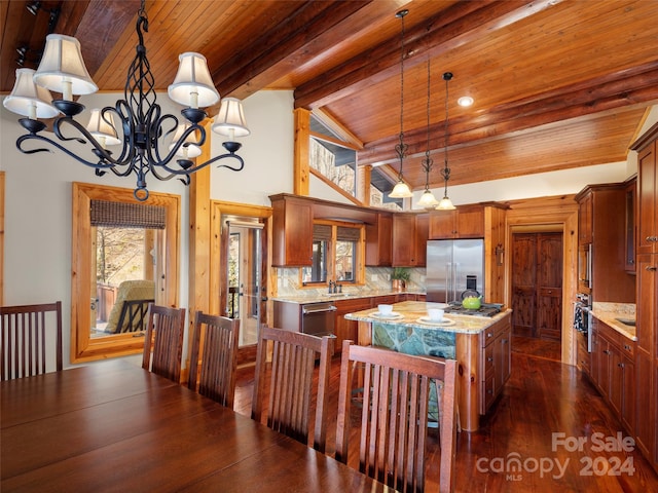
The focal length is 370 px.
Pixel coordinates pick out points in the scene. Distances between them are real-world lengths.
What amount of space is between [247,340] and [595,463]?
11.9ft

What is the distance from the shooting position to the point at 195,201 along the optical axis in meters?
4.04

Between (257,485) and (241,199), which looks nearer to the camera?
(257,485)

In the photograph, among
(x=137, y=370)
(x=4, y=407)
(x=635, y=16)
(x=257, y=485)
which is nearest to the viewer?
(x=257, y=485)

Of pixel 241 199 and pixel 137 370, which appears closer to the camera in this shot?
pixel 137 370

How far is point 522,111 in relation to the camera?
15.1ft

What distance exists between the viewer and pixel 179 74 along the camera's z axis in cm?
177

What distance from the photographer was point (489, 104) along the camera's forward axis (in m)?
4.85

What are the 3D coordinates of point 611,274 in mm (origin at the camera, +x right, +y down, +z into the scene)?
(3082, 309, 4004)

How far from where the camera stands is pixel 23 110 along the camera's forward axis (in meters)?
1.90

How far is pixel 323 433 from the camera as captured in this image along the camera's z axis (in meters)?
1.45

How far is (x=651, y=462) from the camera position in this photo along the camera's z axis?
7.80ft

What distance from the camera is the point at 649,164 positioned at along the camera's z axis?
8.24 ft

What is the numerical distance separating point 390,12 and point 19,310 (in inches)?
119

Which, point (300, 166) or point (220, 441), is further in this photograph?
point (300, 166)

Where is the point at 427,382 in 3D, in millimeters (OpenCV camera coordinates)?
(327, 454, 1222)

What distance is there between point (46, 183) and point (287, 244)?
252cm

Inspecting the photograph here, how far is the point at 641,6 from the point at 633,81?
85 centimetres

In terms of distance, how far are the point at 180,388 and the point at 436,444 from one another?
1984mm

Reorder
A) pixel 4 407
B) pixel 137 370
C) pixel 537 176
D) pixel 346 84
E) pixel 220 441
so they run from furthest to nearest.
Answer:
pixel 537 176 → pixel 346 84 → pixel 137 370 → pixel 4 407 → pixel 220 441

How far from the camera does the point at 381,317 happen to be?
3.13m

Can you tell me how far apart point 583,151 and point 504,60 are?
6.84 ft

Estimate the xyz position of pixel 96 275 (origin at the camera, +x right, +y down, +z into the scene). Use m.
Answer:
(-2.20, 0.28, 3.47)
